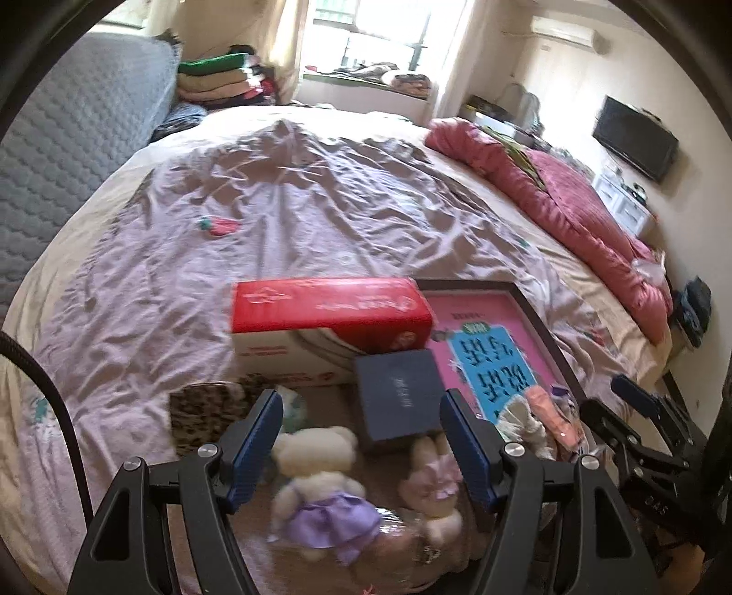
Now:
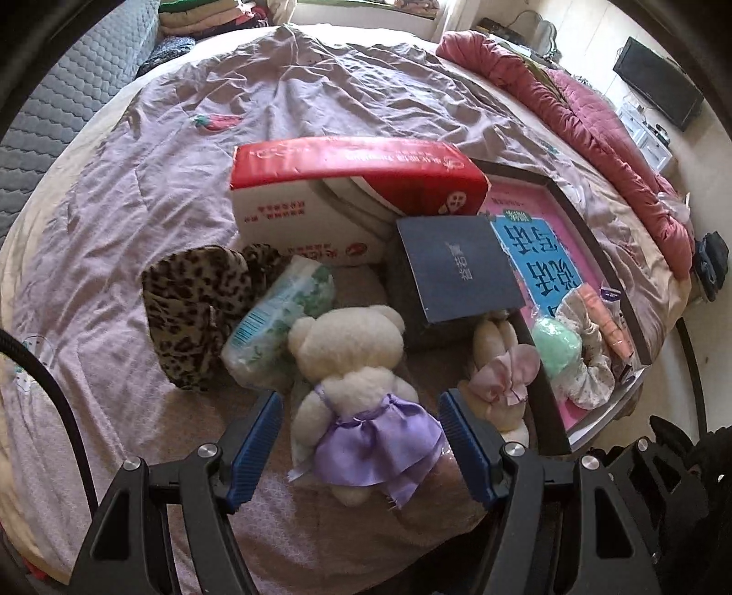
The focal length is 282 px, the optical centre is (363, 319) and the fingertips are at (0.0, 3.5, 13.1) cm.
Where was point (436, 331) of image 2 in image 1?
[381, 445]
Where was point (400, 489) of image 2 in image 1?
[345, 552]
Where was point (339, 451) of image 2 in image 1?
[304, 524]
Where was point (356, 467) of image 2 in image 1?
[315, 536]
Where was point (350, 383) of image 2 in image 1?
[312, 481]
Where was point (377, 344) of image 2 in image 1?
[332, 456]
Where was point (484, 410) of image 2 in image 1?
[419, 501]
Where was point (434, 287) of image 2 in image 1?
[379, 414]
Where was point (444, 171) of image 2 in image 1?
[394, 317]
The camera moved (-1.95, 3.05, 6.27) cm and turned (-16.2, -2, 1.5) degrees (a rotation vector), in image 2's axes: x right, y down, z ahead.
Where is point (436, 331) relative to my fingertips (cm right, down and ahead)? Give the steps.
Match in image 1: (381, 445)
Lens distortion: small
Without the rotation = (381, 445) rotated by (16.2, 2, -1.5) degrees = (391, 358)
Parallax in x = 391 - 436 = -45 px
Pixels from centre = 391 - 363 = 28 px
Depth = (focal length * move right - pixels from centre * move ahead) / parallax = (282 * (-1.95) - 28 * 6.27) / (-45) = (-549.9 - 175.56) / (-45) = -725.46 / (-45) = 16.1 cm
Right of the camera = (x - centre x) * depth / focal length = (436 - 363) * 16.1 / 282 = 4.2 cm
Down from the camera = (y - centre y) * depth / focal length = (331 - 319) * 16.1 / 282 = 0.7 cm
From the fingertips = (right, down, depth) - fingertips = (4.2, 0.7, 16.1) - (0.0, 3.5, 13.1) = (4.2, -2.8, 3.0) cm
Would closing now pinch that exact spot? no
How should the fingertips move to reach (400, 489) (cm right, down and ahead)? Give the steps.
Match in image 1: (345, 552)
Lens distortion: too large to triangulate
Estimated depth: about 11.3 cm
Right of the camera: about 1.7 cm
Down from the camera: about 7.9 cm
From the fingertips = (right, down, depth) - fingertips = (1.7, 7.9, 11.3) - (0.0, 3.5, 13.1) = (1.7, 4.4, -1.8) cm
Would closing now pinch that exact spot? no
